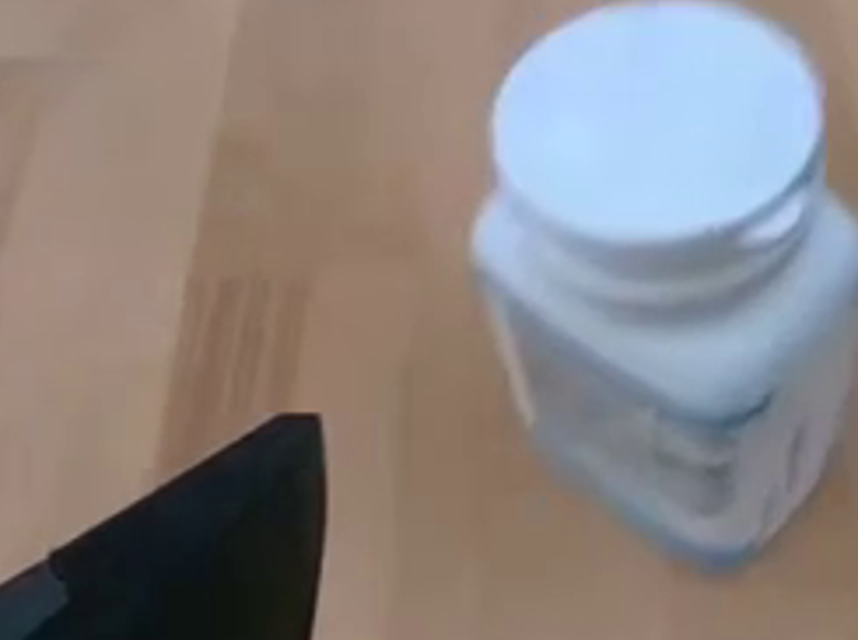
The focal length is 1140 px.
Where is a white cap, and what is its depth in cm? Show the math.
Location: (656, 120)
Opposite edges: (495, 131), (821, 131)
Size in the image = 821 - 495 = 326 px
Real size ~ 3.7 cm
Distance = focal length * real size / size in the image = 1140 * 3.7 / 326 = 12.9 cm
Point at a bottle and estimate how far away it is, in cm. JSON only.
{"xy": [674, 246], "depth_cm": 12.4}
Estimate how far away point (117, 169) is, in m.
0.259
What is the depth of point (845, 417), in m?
0.194
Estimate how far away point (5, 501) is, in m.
0.213
